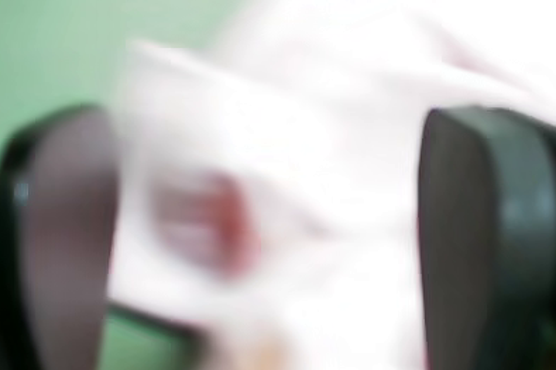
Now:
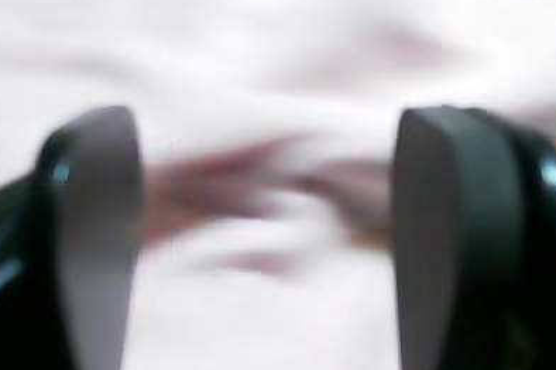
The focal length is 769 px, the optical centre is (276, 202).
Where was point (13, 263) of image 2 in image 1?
on the gripper
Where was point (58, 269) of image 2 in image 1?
on the gripper
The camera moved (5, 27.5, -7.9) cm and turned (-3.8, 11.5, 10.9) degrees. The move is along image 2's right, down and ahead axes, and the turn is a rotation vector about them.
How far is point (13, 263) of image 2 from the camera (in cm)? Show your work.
Same point in image 1: it moves with the camera, so can't triangulate
Depth ≈ 8.5 cm
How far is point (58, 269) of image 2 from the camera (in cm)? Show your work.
Same point in image 1: it moves with the camera, so can't triangulate
Depth ≈ 8.8 cm
